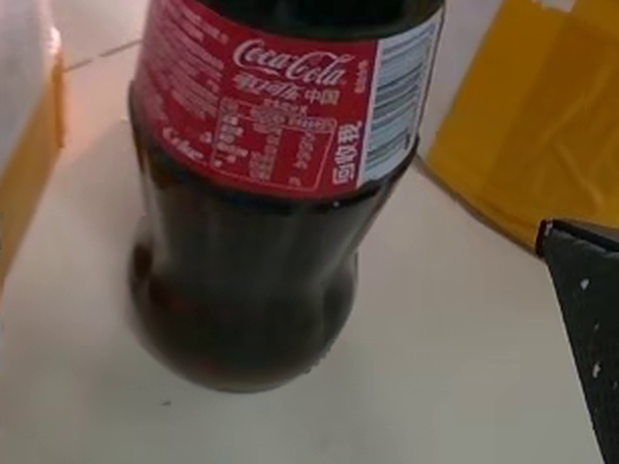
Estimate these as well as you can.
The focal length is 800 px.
Could you estimate how far pixel (168, 109) is from the camera, in meters? Digits only.

0.136

What distance is pixel (279, 460) from the camera at, in meters? Digits only.

0.184

Which has the larger depth value, pixel (279, 27) or pixel (31, 67)?

pixel (31, 67)

Determine whether pixel (601, 368) is located at a distance greater than 0.04 m from the camera.

Yes

how far away is pixel (259, 414) from the camera in this shot
Use meters. Digits only.

0.190

Give the depth of pixel (257, 448) relative to the camera. Use meters. Digits only.

0.185

